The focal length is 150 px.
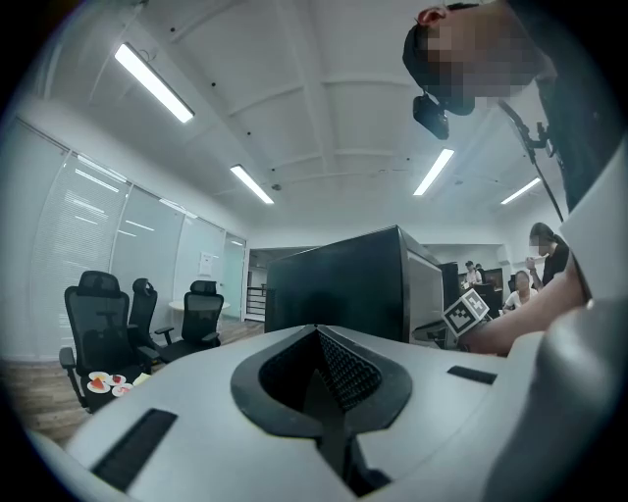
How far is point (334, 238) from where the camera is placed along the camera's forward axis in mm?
3694

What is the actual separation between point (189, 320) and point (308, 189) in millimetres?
3724

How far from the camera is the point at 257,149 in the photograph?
8.494 feet

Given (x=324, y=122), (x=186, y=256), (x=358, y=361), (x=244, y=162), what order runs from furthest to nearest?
1. (x=244, y=162)
2. (x=186, y=256)
3. (x=324, y=122)
4. (x=358, y=361)

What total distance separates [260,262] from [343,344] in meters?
4.866

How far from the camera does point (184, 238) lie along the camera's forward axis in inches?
91.26

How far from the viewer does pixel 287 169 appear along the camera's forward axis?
10.481 ft

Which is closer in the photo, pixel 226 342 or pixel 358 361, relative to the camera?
pixel 358 361

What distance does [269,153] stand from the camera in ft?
8.900

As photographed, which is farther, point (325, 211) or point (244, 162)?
point (325, 211)

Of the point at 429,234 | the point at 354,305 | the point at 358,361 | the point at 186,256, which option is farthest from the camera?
the point at 429,234

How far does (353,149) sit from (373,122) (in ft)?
2.298

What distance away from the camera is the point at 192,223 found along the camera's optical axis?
8.206 feet

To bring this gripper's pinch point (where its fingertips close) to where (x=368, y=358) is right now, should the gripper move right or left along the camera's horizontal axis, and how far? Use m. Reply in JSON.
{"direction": "right", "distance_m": 0.020}

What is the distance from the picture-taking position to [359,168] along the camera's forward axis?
3.048 meters

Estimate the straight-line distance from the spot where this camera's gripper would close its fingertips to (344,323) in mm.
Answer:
74

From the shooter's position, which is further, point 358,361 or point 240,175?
point 240,175

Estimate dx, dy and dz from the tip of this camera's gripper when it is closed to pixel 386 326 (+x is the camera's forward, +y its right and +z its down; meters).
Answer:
(0.019, 0.064, 0.018)

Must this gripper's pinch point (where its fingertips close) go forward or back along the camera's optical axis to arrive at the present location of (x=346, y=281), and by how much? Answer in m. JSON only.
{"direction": "forward", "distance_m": 0.068}

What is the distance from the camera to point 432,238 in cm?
315.4

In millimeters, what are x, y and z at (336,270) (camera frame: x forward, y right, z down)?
(196, 31, 23)

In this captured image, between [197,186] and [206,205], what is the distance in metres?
0.459

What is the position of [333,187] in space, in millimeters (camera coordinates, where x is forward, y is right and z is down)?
(3682, 523, -1727)

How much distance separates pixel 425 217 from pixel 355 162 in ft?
7.480

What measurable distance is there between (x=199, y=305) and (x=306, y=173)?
3.387 m

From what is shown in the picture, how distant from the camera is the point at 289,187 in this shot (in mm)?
3730

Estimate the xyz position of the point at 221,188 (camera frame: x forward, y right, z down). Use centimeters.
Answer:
(316.8, -228.1, -161.0)
